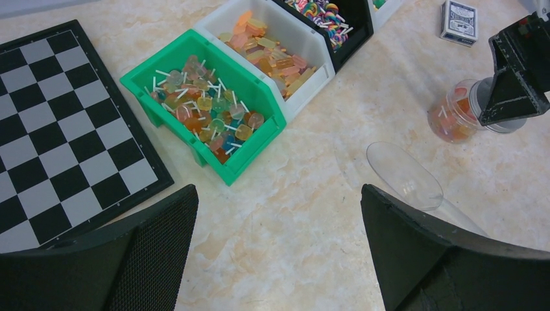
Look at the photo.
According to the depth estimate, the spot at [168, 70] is 0.38 meters from the camera.
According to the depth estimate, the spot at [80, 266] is 0.06 meters from the camera.
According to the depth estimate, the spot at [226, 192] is 0.38 meters from the camera.
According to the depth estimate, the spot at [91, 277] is 0.06 meters from the camera.
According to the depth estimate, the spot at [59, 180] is 0.34 meters from the camera.
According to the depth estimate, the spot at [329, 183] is 0.40 meters from the camera.
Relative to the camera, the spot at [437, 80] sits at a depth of 0.50 meters.
